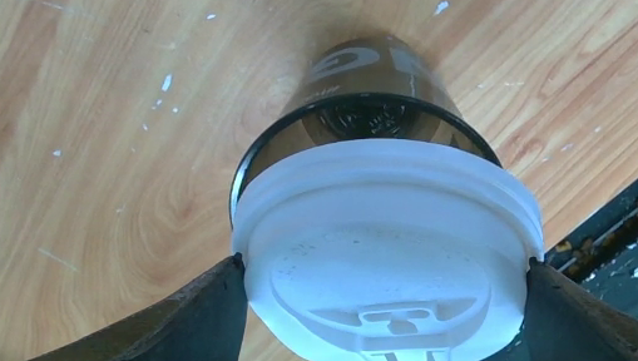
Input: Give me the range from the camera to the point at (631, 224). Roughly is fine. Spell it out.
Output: twenty-nine centimetres
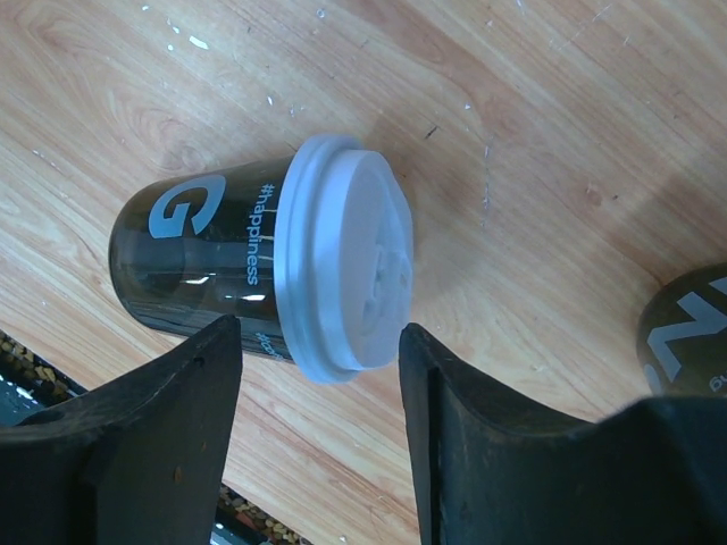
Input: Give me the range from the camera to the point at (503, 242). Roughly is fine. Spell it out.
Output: twenty-two centimetres
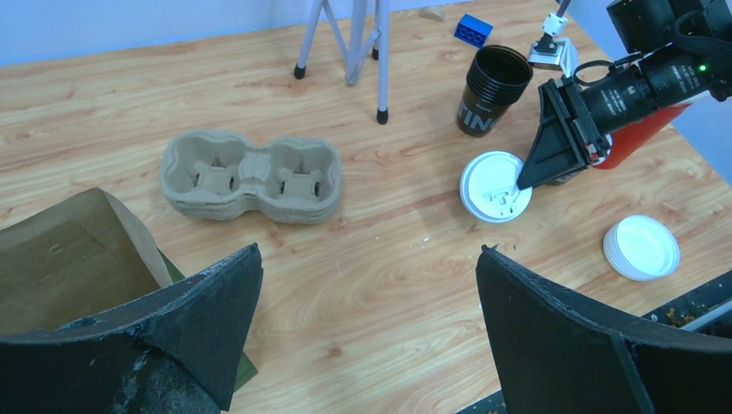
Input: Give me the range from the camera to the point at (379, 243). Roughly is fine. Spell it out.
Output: fifty-two centimetres
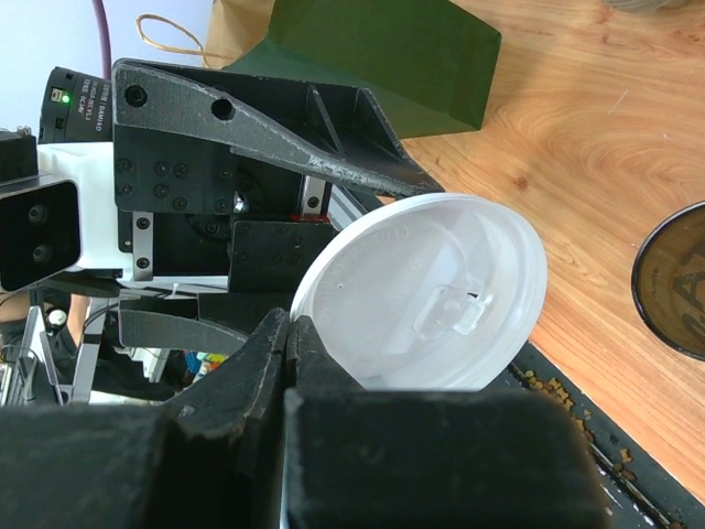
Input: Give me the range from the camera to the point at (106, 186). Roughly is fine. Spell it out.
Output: twenty centimetres
